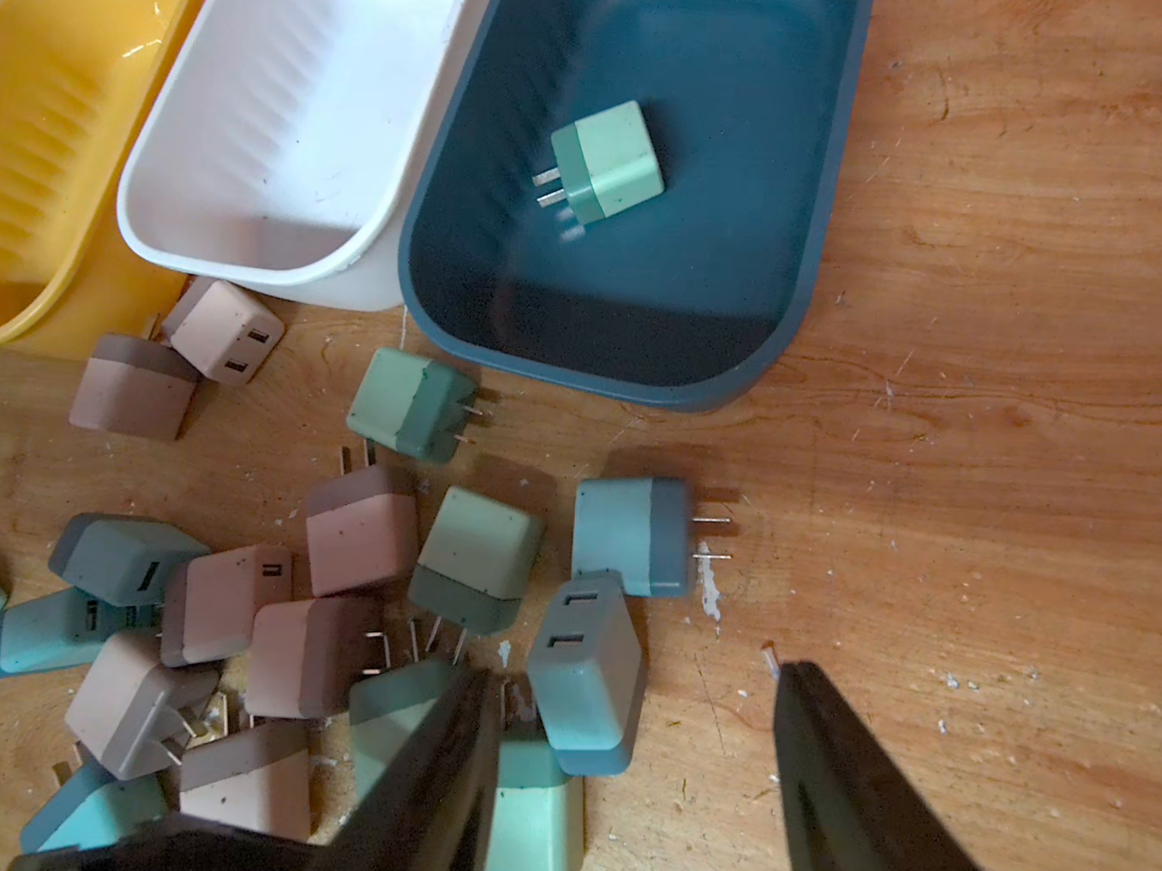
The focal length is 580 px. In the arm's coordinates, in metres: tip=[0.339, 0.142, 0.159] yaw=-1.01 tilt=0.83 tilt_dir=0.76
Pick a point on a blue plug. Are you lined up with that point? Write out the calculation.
Blue plug: pixel (587, 660)
Spot straight below the gripper: (718, 636)
Offset right in the picture: about -0.037 m
Offset up in the picture: about -0.004 m
Picture right, in the arm's axes = (cos(yaw), sin(yaw)) = (cos(-1.01), sin(-1.01)) = (0.532, -0.847)
Picture up, in the arm's axes = (-sin(yaw), cos(yaw)) = (0.847, 0.532)
Move = offset right * picture right + offset up * picture up = -0.037 * (0.532, -0.847) + (-0.004) * (0.847, 0.532) = (-0.023, 0.029) m
Goal = tip + move = (0.339, 0.142) + (-0.023, 0.029) = (0.316, 0.171) m
Length of the move = sqrt((-0.023)^2 + 0.029^2) = 0.037 m
Lined up (within 0.02 m)? 0.037 >= 0.02, so no
